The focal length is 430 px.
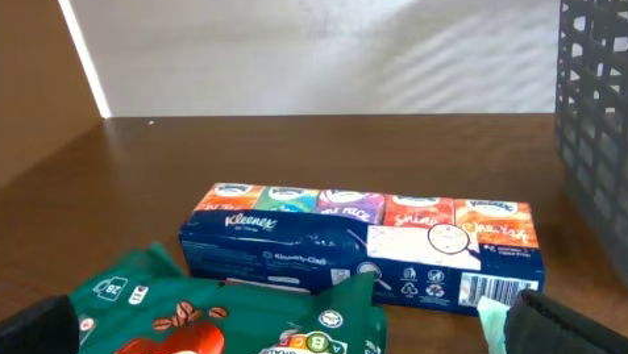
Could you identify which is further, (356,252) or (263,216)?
(263,216)

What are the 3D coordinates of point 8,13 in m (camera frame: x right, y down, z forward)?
(-0.427, -0.228, 0.573)

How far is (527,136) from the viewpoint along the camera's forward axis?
0.52m

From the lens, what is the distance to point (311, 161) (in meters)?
0.53

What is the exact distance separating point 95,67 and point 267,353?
66.8 cm

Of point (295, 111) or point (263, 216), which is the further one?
point (295, 111)

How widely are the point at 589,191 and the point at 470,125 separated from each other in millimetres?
224

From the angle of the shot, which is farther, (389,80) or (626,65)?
(389,80)

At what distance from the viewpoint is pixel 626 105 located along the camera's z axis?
0.27 meters

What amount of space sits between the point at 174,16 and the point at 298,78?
208mm

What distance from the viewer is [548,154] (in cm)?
48.0

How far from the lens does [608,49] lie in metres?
0.28

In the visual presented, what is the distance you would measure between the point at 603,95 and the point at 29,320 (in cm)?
34.5

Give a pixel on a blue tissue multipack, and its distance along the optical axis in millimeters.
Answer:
[366, 246], 303 millimeters

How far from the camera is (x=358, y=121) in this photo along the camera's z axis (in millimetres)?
611

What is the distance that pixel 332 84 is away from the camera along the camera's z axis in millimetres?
624

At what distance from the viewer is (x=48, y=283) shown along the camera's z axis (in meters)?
0.38

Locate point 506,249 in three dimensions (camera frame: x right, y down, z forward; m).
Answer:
(0.125, 0.047, 0.283)
